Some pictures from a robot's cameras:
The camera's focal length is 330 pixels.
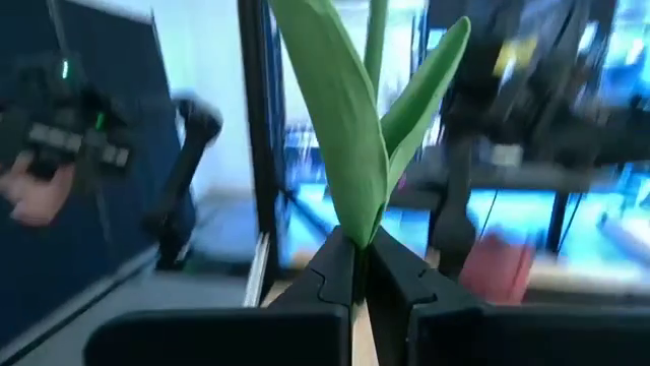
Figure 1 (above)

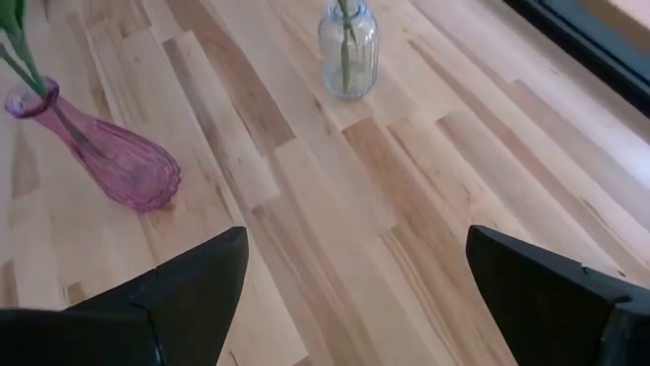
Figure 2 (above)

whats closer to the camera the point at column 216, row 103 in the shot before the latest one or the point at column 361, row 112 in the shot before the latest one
the point at column 361, row 112 in the shot before the latest one
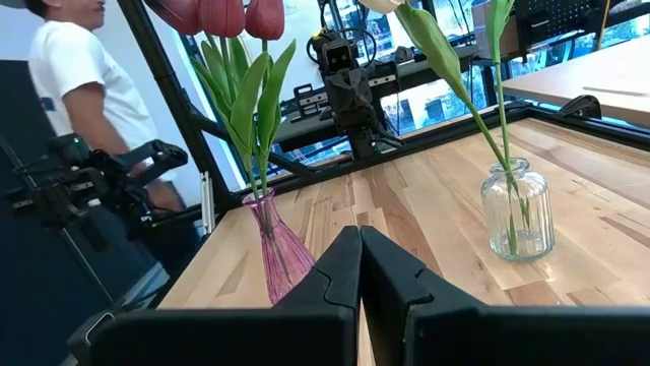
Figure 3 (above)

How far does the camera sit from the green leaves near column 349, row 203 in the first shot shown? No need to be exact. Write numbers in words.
nine centimetres
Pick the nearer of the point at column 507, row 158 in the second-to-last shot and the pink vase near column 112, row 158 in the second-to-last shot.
the pink vase near column 112, row 158 in the second-to-last shot
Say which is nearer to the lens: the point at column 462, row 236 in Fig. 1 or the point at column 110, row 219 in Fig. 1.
the point at column 462, row 236 in Fig. 1
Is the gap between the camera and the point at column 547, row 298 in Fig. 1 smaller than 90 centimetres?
yes
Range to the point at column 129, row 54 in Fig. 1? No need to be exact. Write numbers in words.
two hundred eleven centimetres
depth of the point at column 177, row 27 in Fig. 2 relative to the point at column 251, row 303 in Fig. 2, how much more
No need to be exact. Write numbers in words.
sixteen centimetres
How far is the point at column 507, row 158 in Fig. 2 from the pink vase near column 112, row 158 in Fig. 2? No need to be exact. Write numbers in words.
thirty-seven centimetres
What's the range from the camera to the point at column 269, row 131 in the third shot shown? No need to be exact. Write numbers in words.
thirty centimetres
